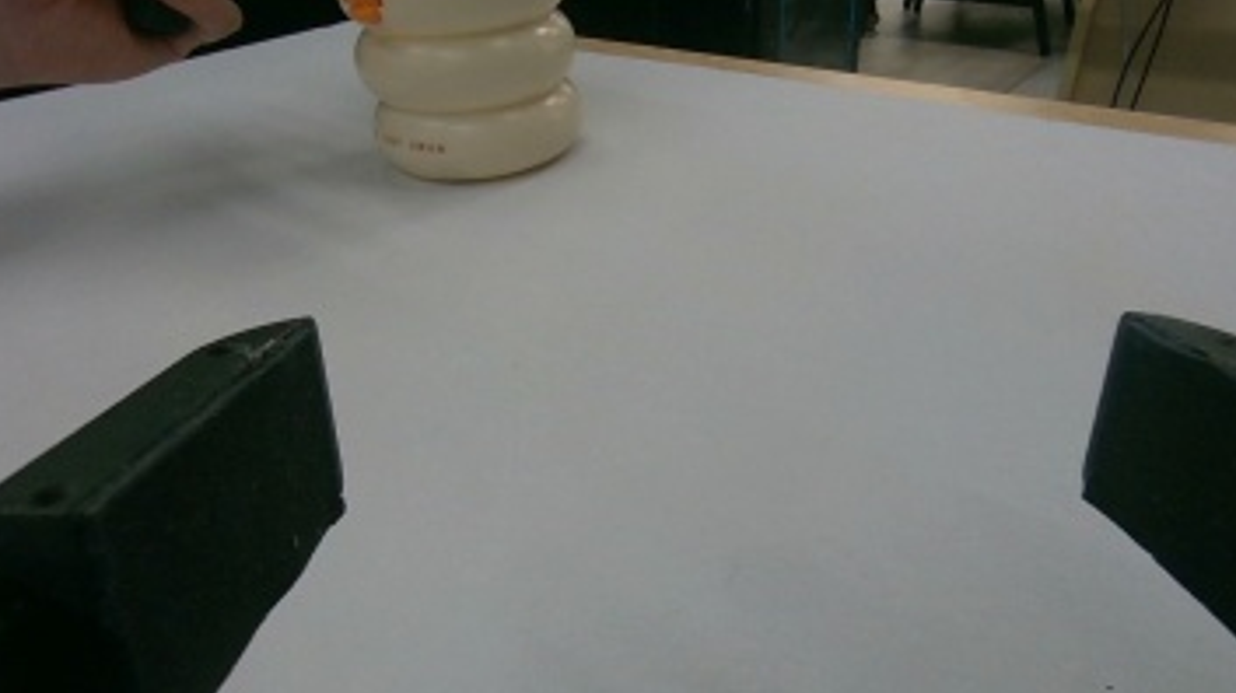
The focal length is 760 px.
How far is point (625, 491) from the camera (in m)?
0.191
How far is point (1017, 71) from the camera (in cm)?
281.3
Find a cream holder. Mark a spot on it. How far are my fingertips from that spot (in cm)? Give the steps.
Where the fingertips would meet: pixel (716, 415), depth ~ 11.2 cm
Cream holder: pixel (463, 50), depth ~ 32.7 cm
Ahead = object depth - fingertip depth = 32.7 - 11.2 = 21.5 cm
Right of the fingertips ~ -9.2 cm
Down from the fingertips ~ -14.2 cm
Straight-line distance = sqrt(ahead**2 + right**2 + down**2) = sqrt(21.5**2 + (-9.2)**2 + (-14.2)**2) = 27.4 cm
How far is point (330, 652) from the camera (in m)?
0.158
